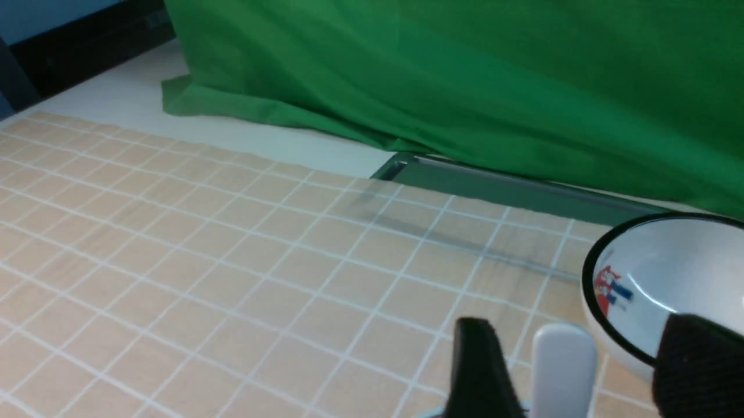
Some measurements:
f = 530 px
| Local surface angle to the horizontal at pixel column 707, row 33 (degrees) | 89 |
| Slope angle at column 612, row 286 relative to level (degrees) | 45 |
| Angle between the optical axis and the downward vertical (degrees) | 53 |
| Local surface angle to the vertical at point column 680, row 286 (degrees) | 49 |
